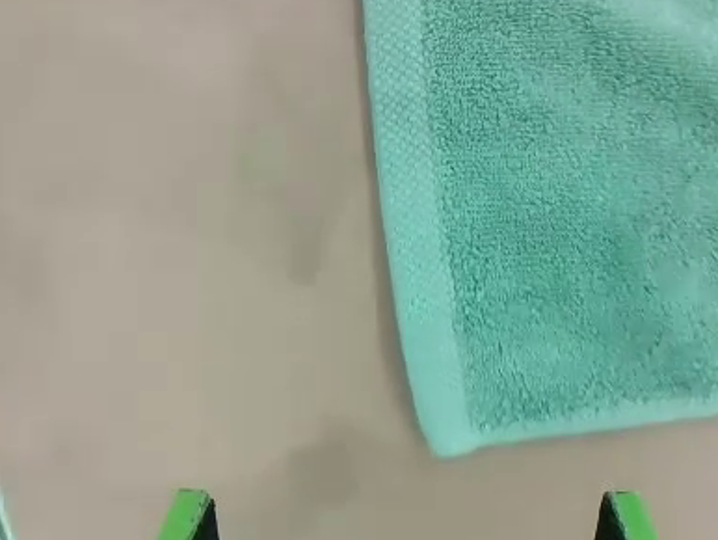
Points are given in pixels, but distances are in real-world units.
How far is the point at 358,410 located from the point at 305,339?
0.028 metres

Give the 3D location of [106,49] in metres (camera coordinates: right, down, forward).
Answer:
(-0.076, -0.067, 0.186)

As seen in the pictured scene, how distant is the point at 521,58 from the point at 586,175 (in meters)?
0.040

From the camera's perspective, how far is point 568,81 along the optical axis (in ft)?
0.624

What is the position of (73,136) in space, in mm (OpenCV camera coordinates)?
(-87, -41, 190)

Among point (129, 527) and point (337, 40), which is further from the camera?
point (129, 527)

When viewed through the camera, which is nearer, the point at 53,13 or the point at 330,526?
the point at 53,13

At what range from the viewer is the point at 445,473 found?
213 mm

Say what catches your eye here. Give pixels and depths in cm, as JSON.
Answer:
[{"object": "towel", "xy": [685, 118], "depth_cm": 19.3}]

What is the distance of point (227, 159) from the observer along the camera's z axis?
193mm

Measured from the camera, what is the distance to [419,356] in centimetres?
20.3

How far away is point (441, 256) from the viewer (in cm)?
19.9

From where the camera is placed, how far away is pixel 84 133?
0.625 ft

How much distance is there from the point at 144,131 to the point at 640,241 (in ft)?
0.507

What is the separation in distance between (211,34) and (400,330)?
0.344 feet

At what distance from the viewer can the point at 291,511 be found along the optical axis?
214 millimetres

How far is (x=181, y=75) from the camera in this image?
188 mm
